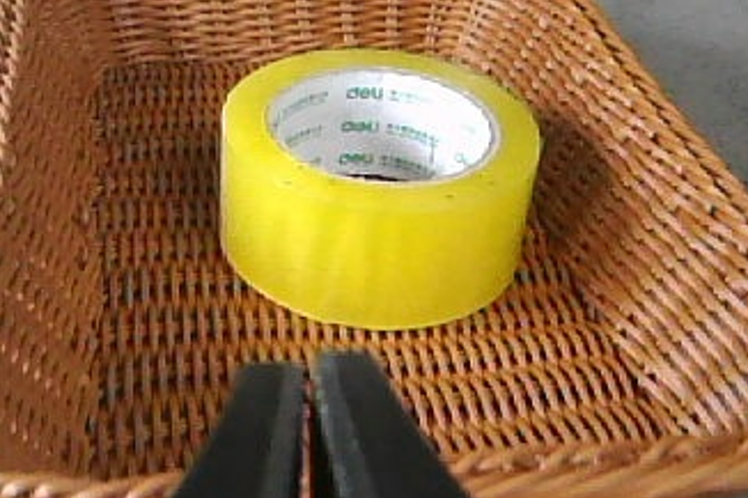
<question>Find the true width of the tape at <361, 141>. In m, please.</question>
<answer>0.103 m.</answer>
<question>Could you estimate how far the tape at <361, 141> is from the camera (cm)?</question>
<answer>43.3 cm.</answer>
